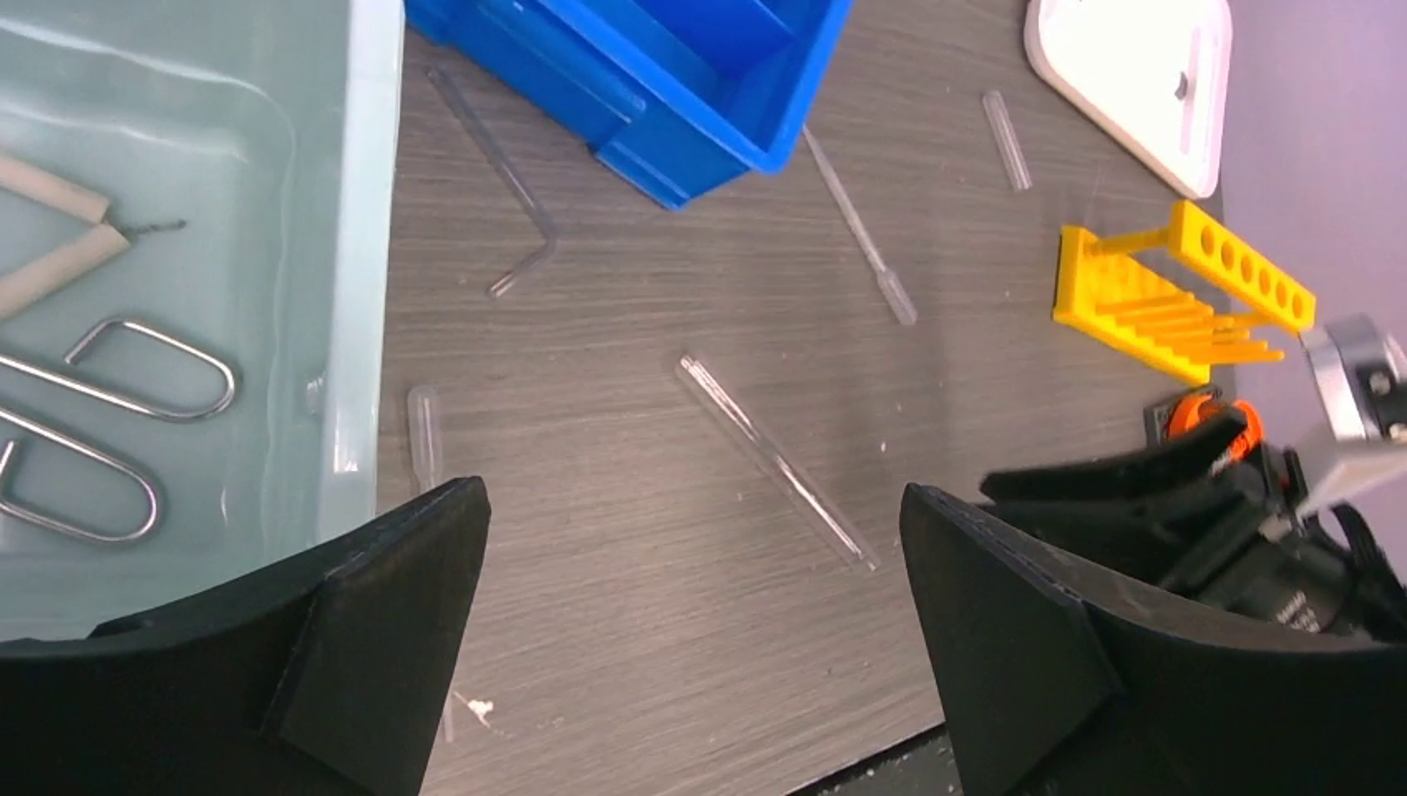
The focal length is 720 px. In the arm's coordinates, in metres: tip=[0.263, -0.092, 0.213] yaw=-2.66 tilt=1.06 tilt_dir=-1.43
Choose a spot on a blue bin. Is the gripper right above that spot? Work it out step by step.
Blue bin: at (661, 92)
Where the gripper would land: (459, 474)
Gap right in the image ≈ 0.052 m
Gap up in the image ≈ 0.152 m
Image right, in the arm's axes = (cos(yaw), sin(yaw)) = (cos(-2.66), sin(-2.66)) = (-0.886, -0.463)
Image up, in the arm's axes = (-sin(yaw), cos(yaw)) = (0.463, -0.886)
Move = gap right · image right + gap up · image up = 0.052 · (-0.886, -0.463) + 0.152 · (0.463, -0.886) = (0.024, -0.159) m
New position = tip + move = (0.263, -0.092) + (0.024, -0.159) = (0.287, -0.251) m
Distance to move = √(0.024² + (-0.159)²) = 0.161 m
Lined up (within 0.02 m)? 0.161 ≥ 0.02, so no
